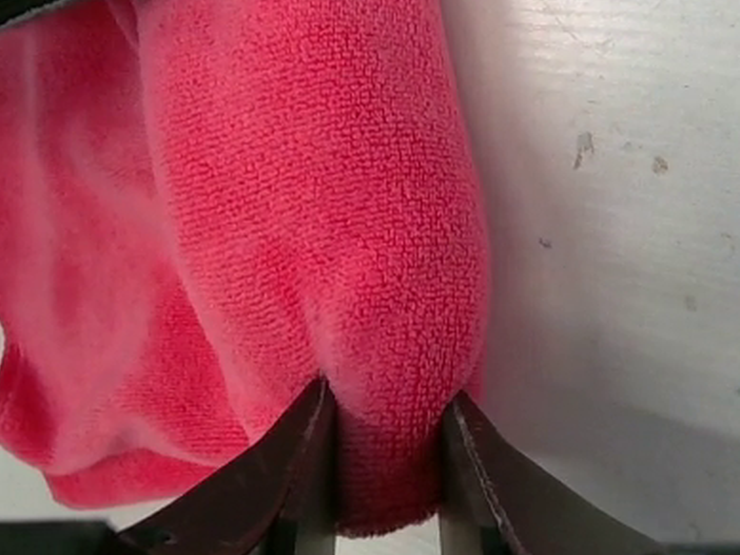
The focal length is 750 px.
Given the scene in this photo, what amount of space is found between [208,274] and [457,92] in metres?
0.065

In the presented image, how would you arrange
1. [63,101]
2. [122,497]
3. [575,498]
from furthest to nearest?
[122,497], [63,101], [575,498]

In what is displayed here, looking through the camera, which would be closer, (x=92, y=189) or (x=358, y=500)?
(x=358, y=500)

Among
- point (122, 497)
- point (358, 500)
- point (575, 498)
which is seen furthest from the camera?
point (122, 497)

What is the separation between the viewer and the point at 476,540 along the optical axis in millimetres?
82

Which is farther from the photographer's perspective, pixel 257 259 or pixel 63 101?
pixel 63 101

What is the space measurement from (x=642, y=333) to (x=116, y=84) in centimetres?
14.0

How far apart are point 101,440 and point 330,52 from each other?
13.6 cm

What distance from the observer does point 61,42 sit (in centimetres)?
19.5

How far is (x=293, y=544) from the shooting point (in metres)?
0.082

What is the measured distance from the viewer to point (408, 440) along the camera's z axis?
5.22 inches

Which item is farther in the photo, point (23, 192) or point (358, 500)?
point (23, 192)

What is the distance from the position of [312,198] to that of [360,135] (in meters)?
0.014

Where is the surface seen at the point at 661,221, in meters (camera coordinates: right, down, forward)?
(0.055, -0.010, 0.139)

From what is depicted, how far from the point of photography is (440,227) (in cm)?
13.6

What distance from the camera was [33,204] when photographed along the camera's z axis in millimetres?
220

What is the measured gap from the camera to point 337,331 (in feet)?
0.441

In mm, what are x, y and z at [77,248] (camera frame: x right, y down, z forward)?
(-83, -8, 215)

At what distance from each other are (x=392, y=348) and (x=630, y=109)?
2.49 inches

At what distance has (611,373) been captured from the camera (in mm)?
149

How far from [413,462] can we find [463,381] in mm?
17

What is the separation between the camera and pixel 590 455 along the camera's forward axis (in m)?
0.153

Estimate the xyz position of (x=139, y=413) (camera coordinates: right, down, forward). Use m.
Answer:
(-0.061, 0.036, 0.199)
